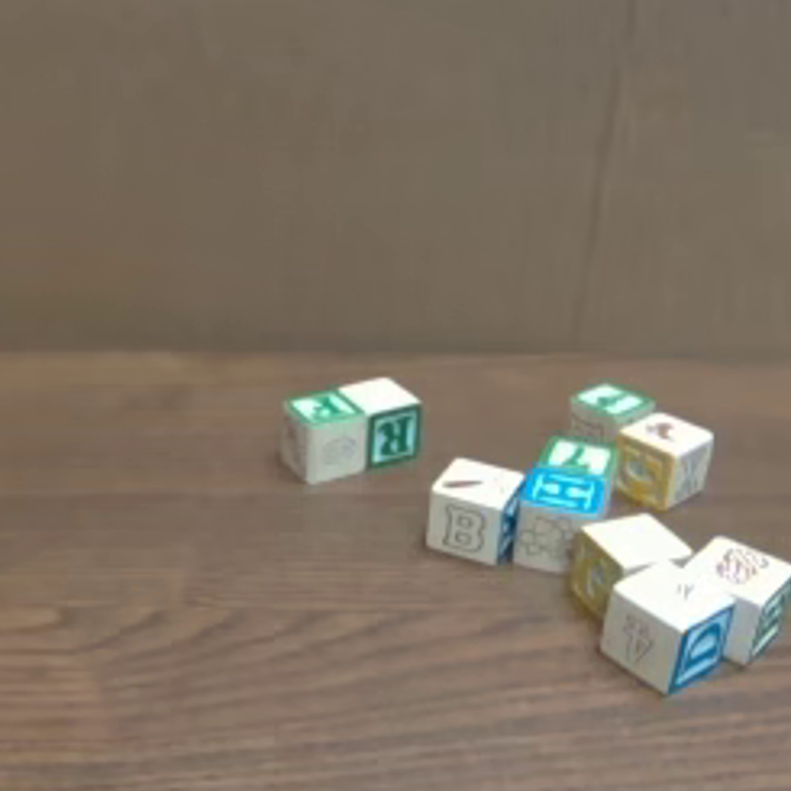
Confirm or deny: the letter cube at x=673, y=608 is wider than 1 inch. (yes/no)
yes

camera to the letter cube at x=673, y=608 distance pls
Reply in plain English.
The camera is 13.7 inches from the letter cube at x=673, y=608.

